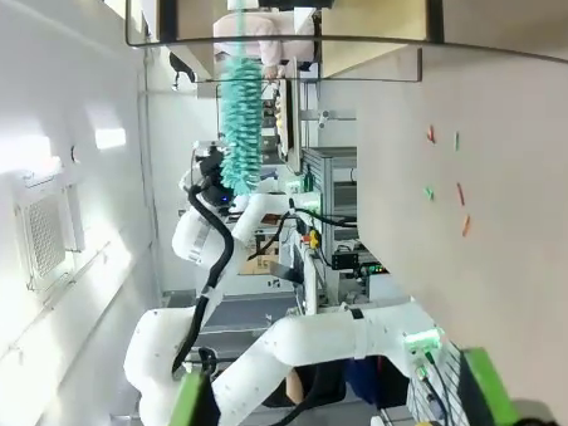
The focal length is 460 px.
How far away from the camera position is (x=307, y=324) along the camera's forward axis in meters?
0.963

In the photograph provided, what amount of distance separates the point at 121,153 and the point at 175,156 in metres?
1.341

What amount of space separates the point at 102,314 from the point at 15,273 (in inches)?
65.35

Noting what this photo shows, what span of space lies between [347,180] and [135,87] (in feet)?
12.343

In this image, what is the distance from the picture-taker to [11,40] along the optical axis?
2.361m

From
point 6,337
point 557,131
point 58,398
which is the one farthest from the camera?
point 58,398

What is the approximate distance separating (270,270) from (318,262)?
2.510 feet

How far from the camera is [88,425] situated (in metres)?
3.276

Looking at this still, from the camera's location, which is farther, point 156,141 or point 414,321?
point 156,141

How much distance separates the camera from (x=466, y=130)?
55.5 cm

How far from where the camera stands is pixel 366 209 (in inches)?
42.69

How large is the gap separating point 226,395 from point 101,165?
3772 millimetres

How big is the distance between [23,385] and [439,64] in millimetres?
2824

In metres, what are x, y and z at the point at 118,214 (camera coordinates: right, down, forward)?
(-1.798, 0.003, 4.708)

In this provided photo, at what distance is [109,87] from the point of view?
14.594ft

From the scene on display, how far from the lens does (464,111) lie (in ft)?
1.815

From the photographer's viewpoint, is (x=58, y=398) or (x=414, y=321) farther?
(x=58, y=398)

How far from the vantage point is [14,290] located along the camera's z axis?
95.20 inches

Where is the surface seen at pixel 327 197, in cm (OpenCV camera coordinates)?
(23.3, -8.2, 244.1)

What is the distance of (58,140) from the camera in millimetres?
3176

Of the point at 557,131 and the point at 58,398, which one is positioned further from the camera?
the point at 58,398

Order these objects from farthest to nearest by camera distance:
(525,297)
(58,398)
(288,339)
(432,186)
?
1. (58,398)
2. (288,339)
3. (432,186)
4. (525,297)

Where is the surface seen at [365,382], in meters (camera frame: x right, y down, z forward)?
(0.443, 0.946, 2.375)
